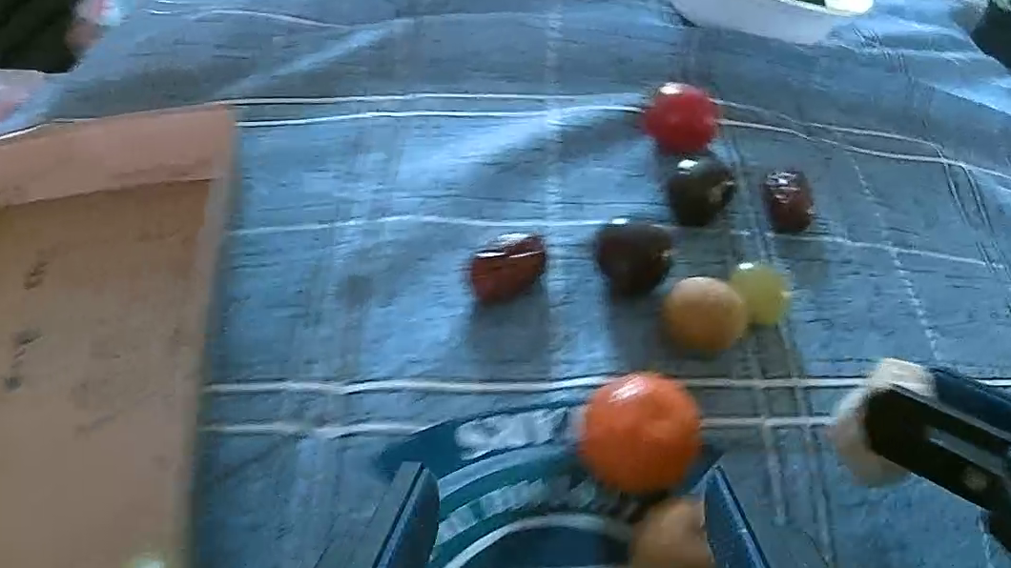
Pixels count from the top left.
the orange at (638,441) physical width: 3cm
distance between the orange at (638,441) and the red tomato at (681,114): 15cm
